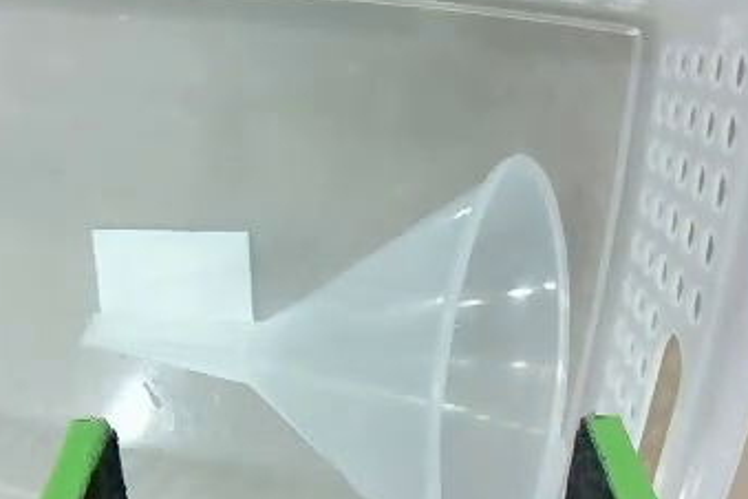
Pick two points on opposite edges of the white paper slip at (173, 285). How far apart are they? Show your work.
True span: about 2.8 cm
Opposite edges: (173, 232), (173, 321)
Span in pixels = 321 - 232 = 89 px
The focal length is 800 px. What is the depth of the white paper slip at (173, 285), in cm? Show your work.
Depth = focal length * true span / span in pixels = 800 * 2.8 / 89 = 25.2 cm
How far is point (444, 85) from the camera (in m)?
0.212
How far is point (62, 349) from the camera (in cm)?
25.6
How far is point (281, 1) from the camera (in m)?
0.216
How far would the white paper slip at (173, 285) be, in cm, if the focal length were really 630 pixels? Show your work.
Depth = focal length * true span / span in pixels = 630 * 2.8 / 89 = 19.8 cm
